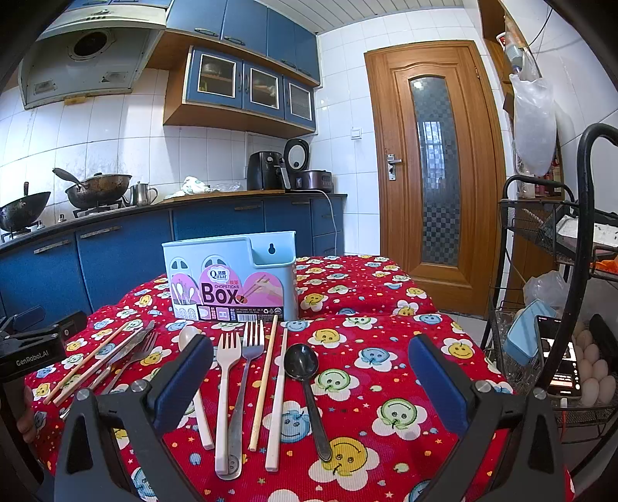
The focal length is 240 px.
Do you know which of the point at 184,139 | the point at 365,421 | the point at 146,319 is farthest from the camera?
the point at 184,139

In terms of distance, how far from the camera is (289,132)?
1594mm

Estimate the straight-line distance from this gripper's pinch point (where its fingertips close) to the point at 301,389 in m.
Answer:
0.071

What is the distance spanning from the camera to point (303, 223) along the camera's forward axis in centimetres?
136.3

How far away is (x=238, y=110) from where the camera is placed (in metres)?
1.087

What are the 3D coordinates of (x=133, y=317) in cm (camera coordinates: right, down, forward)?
(-28.0, 7.9, 29.3)

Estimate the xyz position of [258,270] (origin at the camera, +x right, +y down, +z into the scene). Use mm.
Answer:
(-62, 3, 281)

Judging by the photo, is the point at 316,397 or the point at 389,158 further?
the point at 389,158

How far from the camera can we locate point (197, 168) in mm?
1260

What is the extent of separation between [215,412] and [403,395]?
140mm

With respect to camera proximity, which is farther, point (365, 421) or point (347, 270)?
point (347, 270)

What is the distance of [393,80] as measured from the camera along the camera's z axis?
1.172 meters

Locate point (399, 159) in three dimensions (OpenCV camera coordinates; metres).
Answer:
(0.579, -0.704, 1.345)

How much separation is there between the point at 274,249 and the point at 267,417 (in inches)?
9.39

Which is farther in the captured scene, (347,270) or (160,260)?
(160,260)

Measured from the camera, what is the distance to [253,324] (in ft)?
0.831

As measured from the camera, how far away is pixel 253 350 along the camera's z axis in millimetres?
223

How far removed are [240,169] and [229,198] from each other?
27.81 inches

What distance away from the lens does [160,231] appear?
0.723 m

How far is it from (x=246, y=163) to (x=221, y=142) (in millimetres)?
255

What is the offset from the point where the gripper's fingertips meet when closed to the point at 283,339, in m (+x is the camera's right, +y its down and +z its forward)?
(-0.028, 0.038, 0.109)

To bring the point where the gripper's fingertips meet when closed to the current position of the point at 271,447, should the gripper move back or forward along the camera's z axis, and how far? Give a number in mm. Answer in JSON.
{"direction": "back", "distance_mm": 19}

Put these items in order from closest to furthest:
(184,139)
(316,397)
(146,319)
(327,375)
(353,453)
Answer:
(353,453) < (316,397) < (327,375) < (146,319) < (184,139)

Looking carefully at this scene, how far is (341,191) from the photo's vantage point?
1.683 meters

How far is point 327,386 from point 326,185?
61.85 inches

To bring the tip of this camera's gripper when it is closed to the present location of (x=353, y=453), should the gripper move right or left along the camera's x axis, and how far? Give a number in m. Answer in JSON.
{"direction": "right", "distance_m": 0.025}

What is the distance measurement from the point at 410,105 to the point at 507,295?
1330 millimetres
